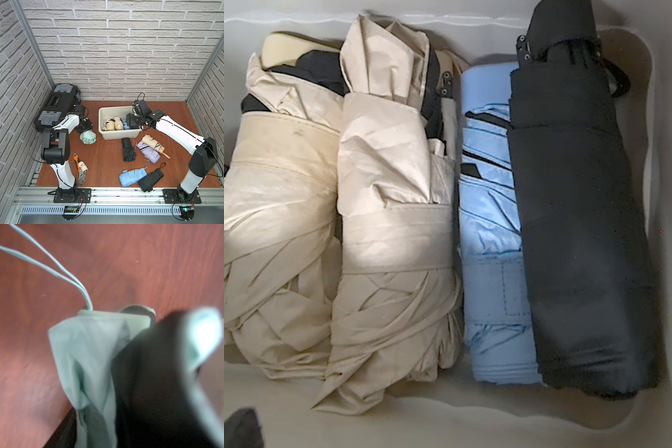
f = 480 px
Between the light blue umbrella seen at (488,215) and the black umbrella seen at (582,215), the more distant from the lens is the light blue umbrella.
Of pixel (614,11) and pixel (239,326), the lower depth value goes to pixel (614,11).
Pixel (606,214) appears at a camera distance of 7 inches.
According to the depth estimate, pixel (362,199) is 9 inches from the camera.
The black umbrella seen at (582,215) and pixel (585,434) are 4 inches apart.
